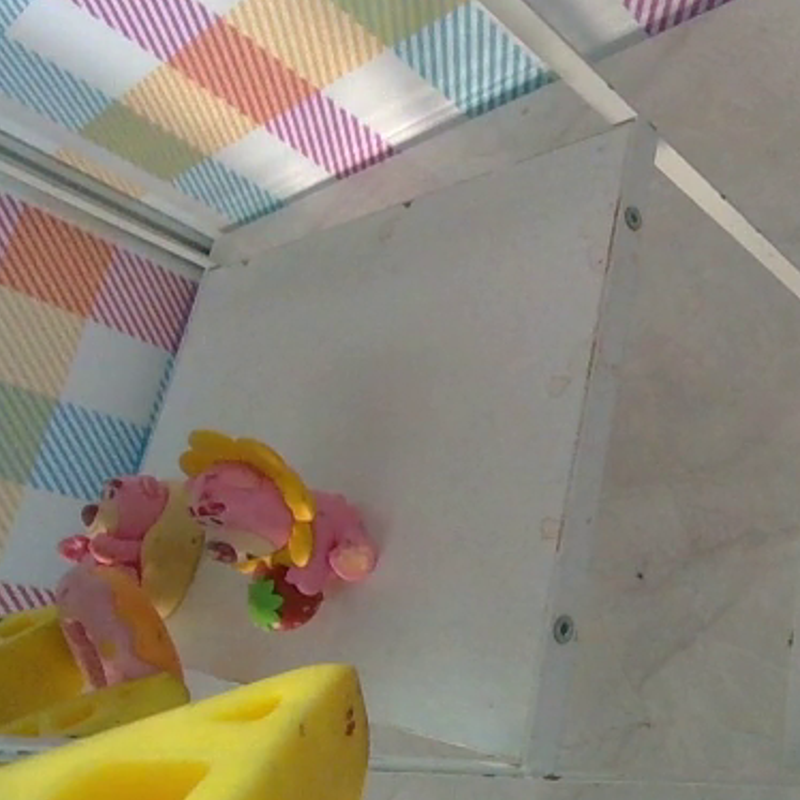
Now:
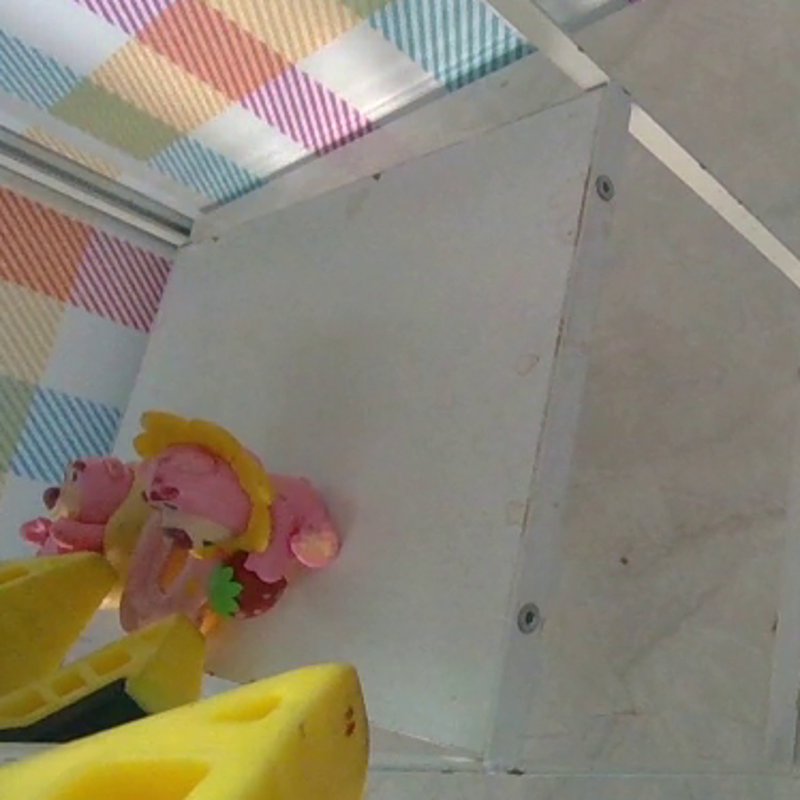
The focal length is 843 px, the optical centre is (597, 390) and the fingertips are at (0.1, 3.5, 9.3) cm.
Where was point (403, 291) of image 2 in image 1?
[436, 314]
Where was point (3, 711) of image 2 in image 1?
[55, 719]
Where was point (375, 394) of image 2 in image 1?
[409, 414]
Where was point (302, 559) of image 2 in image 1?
[340, 572]
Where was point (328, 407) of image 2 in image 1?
[362, 427]
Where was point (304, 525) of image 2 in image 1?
[342, 540]
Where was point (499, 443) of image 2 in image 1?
[533, 461]
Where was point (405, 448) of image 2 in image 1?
[440, 466]
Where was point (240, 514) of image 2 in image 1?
[283, 529]
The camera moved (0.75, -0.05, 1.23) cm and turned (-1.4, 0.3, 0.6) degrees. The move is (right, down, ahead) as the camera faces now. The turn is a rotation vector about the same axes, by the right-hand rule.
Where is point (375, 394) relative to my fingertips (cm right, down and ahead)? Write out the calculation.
Match in image 1: (409, 414)
Lens distortion: small
Without the rotation = (409, 414) rotated by (1.4, -0.3, -0.6) degrees = (405, 395)
Parallax in x = 405 − 375 = 30 px
Pixels from centre = 405 − 597 = -192 px
Depth = (focal length × move right − pixels from centre × move ahead) / parallax = (843 × 0.75 − (-192) × 1.23) / 30 = (632.25 − (-236.16)) / 30 = 868.41 / 30 = 28.9 cm
Right of the camera = (x − centre x) × depth / focal length = (375 − 597) × 28.9 / 843 = -7.6 cm
Down from the camera = (y − centre y) × depth / focal length = (394 − 390) × 28.9 / 843 = 0.1 cm
Offset = (right, down, depth) − fingertips = (-7.6, 0.1, 28.9) − (0.1, 3.5, 9.3) = (-7.7, -3.4, 19.6) cm
Would closing now pinch that exact spot? no
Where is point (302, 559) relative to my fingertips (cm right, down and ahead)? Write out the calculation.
Match in image 1: (340, 572)
Lens distortion: small
Without the rotation = (340, 572) rotated by (1.4, -0.3, -0.6) degrees = (338, 554)
Parallax in x = 338 − 302 = 36 px
Pixels from centre = 338 − 597 = -259 px
Depth = (focal length × move right − pixels from centre × move ahead) / parallax = (843 × 0.75 − (-259) × 1.23) / 36 = (632.25 − (-318.57)) / 36 = 950.82 / 36 = 26.4 cm
Right of the camera = (x − centre x) × depth / focal length = (302 − 597) × 26.4 / 843 = -9.2 cm
Down from the camera = (y − centre y) × depth / focal length = (559 − 390) × 26.4 / 843 = 5.3 cm
Offset = (right, down, depth) − fingertips = (-9.2, 5.3, 26.4) − (0.1, 3.5, 9.3) = (-9.3, 1.8, 17.1) cm
Would closing now pinch that exact spot? no
